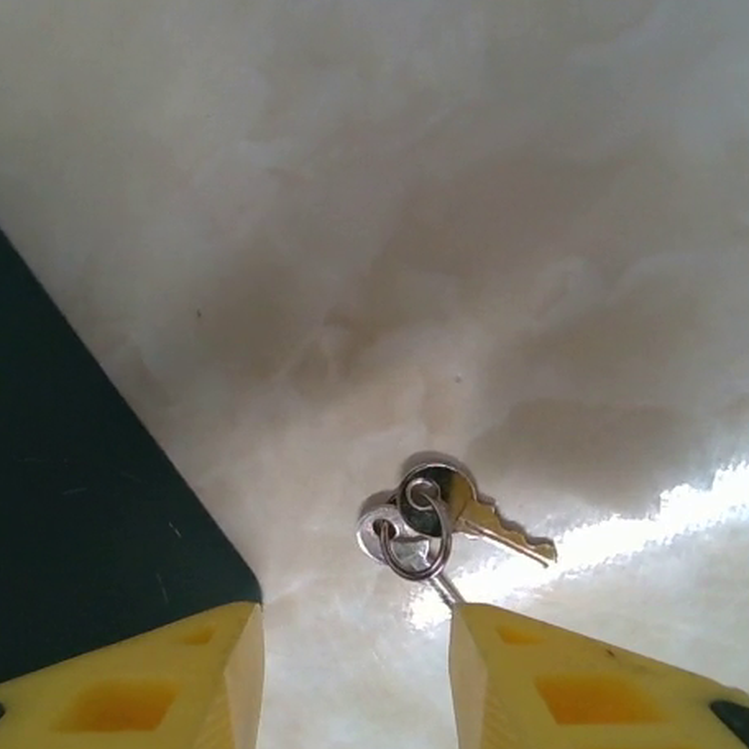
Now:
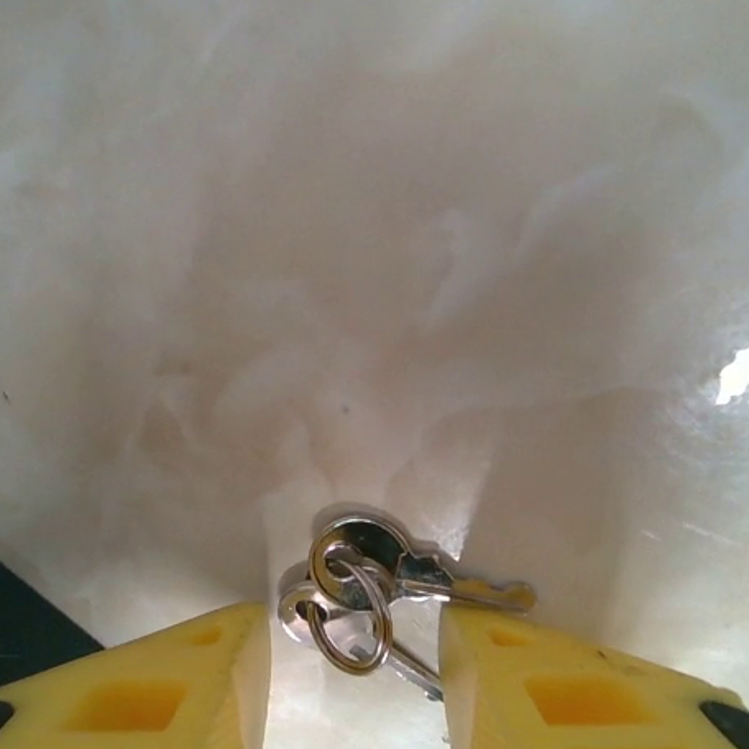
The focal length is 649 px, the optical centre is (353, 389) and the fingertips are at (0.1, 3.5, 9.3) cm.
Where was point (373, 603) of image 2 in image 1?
[442, 528]
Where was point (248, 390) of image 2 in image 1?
[390, 349]
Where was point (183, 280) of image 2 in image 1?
[369, 260]
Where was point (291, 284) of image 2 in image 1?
[447, 282]
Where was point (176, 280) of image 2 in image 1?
[364, 259]
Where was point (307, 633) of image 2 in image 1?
[377, 545]
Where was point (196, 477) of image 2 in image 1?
[326, 406]
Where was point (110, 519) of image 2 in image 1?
[246, 426]
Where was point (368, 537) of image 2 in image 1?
[449, 480]
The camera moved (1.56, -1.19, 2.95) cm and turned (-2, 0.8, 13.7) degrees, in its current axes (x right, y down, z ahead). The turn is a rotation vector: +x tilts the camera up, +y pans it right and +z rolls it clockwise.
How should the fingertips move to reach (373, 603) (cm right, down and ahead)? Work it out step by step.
In image 1: (442, 528)
Lens distortion: small
Corrected for the turn = (442, 528) rotated by (2, -0.8, -13.7) degrees = (460, 481)
Disparity in y = 481 − 603 = -122 px
Pixels from centre = 481 − 389 = 92 px
Depth = (focal length × move down − pixels from centre × move ahead) ÷ disparity = (649 × (-1.19) − 92 × 2.95) ÷ (-122) = (-772.31 − 271.4) ÷ (-122) = -1043.71 ÷ (-122) = 8.6 cm
Right of the camera = (x − centre x) × depth ÷ focal length = (373 − 353) × 8.6 ÷ 649 = 0.3 cm
Down from the camera = (y − centre y) × depth ÷ focal length = (603 − 389) × 8.6 ÷ 649 = 2.8 cm
From the fingertips = (right, down, depth) − fingertips = (0.3, 2.8, 8.6) − (0.1, 3.5, 9.3) = (0.2, -0.7, -0.7) cm
Between the fingers? yes
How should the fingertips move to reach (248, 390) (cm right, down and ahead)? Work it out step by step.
In image 1: (390, 349)
Lens distortion: small
Corrected for the turn = (390, 349) rotated by (2, -0.8, -13.7) degrees = (368, 320)
Disparity in x = 368 − 248 = 120 px
Pixels from centre = 368 − 353 = 15 px
Depth = (focal length × move right − pixels from centre × move ahead) ÷ disparity = (649 × 1.56 − 15 × 2.95) ÷ 120 = (1012.44 − 44.25) ÷ 120 = 968.19 ÷ 120 = 8.1 cm
Right of the camera = (x − centre x) × depth ÷ focal length = (248 − 353) × 8.1 ÷ 649 = -1.3 cm
Down from the camera = (y − centre y) × depth ÷ focal length = (390 − 389) × 8.1 ÷ 649 = 0.0 cm
From the fingertips = (right, down, depth) − fingertips = (-1.3, 0.0, 8.1) − (0.1, 3.5, 9.3) = (-1.4, -3.5, -1.2) cm
Between the fingers? no
